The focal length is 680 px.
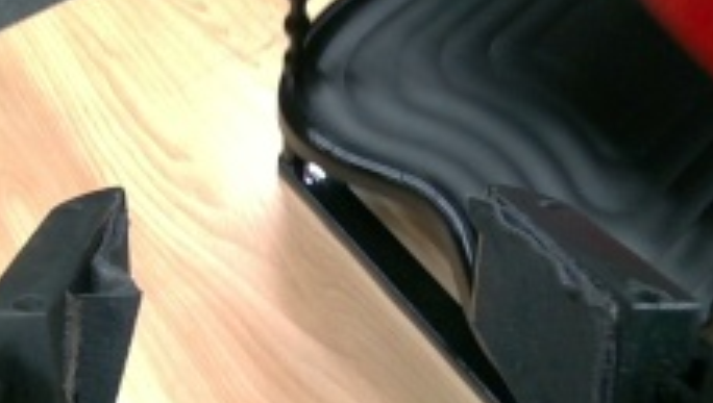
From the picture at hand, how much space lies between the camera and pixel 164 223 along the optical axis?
1.575 ft

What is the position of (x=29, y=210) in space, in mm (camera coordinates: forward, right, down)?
(477, -244, 7)

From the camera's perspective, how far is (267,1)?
1.976 ft

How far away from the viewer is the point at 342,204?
48.9cm

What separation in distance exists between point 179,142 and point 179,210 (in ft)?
0.206

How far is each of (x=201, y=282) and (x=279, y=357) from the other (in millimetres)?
75

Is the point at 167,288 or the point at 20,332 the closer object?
the point at 20,332

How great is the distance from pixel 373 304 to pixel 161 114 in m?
0.229

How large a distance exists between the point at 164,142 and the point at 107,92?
0.074 m

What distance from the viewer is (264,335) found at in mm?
444

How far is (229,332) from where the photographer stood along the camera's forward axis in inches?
17.43

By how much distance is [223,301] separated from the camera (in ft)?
1.487

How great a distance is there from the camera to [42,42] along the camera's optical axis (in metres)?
0.563

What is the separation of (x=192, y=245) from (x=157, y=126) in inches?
4.44

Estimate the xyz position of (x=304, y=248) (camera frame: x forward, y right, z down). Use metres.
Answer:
(0.479, -0.038, 0.033)

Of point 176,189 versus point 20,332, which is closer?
point 20,332

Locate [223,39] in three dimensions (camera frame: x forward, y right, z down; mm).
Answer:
(578, -116, -141)

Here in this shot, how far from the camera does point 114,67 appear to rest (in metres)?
0.554

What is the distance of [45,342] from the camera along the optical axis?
2.56 inches

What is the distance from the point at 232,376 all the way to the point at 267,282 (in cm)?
6.8
